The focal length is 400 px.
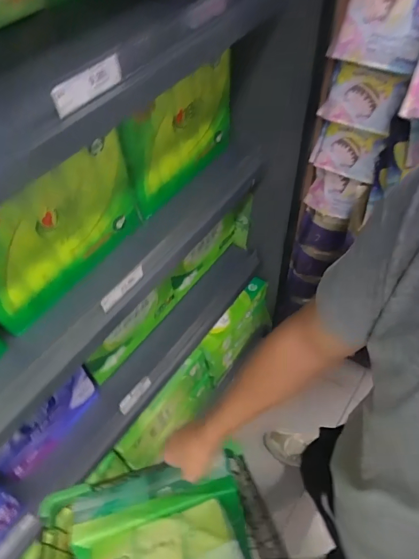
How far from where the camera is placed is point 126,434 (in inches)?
38.22

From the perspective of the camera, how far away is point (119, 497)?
0.641 m

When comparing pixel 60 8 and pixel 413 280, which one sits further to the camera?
pixel 60 8

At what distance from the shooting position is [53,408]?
870 millimetres

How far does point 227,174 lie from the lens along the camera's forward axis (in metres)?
0.912

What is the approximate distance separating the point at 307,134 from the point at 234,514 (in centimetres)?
78.8

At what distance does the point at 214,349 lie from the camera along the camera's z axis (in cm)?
118.2

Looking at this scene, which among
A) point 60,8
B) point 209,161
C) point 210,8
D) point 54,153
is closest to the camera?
point 54,153

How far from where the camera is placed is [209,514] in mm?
592

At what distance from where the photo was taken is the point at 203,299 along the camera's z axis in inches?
44.97

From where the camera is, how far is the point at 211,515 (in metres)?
0.587

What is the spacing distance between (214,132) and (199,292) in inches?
17.47

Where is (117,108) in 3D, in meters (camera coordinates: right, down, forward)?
(-0.117, -0.217, 0.506)

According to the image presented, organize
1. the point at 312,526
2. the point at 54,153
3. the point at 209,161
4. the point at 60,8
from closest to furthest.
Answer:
the point at 54,153
the point at 60,8
the point at 209,161
the point at 312,526

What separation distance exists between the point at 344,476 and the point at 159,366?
67.5 cm

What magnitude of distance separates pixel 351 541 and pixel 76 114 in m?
0.564

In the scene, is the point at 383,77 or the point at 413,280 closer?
the point at 413,280

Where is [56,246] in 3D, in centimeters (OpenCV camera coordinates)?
(-25.7, -5.6, 66.8)

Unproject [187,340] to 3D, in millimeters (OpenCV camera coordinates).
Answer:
(-61, 172, 1129)

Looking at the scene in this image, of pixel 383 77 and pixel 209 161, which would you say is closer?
pixel 383 77

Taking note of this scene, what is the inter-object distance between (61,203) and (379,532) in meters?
0.591

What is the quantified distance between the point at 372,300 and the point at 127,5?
74.3cm

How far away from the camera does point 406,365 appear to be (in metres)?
0.294
